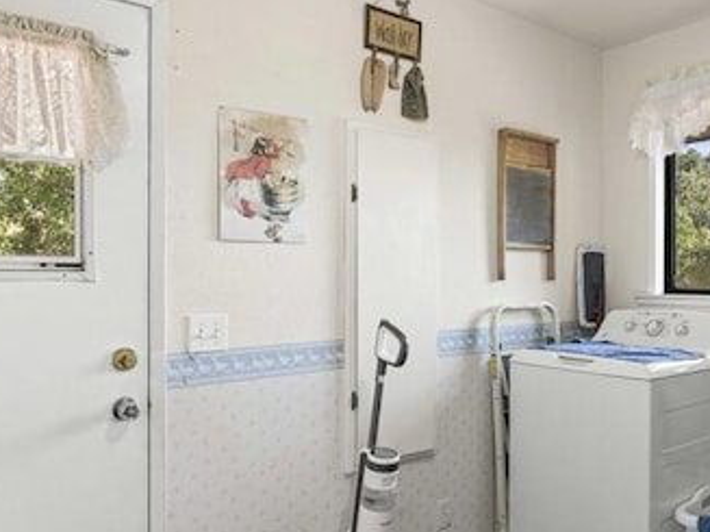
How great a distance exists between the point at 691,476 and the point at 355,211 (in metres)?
1.65

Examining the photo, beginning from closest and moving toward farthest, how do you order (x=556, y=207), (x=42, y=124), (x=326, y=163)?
(x=42, y=124) → (x=326, y=163) → (x=556, y=207)

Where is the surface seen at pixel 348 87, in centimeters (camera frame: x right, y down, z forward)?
(-1, -67, 257)

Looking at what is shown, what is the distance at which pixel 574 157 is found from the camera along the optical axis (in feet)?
10.7

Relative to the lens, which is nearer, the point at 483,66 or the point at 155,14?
the point at 155,14

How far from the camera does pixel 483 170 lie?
115 inches

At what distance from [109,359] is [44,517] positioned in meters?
0.46

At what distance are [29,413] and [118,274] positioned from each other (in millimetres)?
446

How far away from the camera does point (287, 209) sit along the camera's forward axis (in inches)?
95.8

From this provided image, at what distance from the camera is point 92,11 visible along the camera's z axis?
2.14 m

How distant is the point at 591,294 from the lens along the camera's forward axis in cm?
321

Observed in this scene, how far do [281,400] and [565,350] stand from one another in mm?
1160

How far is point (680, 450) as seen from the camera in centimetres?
228

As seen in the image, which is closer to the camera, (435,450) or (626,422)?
(626,422)

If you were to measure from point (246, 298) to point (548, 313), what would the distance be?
1.51m

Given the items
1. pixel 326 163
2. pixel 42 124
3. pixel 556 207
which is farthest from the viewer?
pixel 556 207

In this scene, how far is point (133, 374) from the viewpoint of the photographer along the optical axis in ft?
7.13

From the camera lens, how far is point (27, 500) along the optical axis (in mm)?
2028

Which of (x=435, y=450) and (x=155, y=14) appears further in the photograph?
(x=435, y=450)

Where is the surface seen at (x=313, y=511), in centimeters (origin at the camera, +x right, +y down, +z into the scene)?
(-13, 90, 246)

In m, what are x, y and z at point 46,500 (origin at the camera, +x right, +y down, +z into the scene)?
(-0.84, 0.66, 2.05)

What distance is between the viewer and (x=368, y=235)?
8.40ft

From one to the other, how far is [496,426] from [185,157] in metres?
1.68
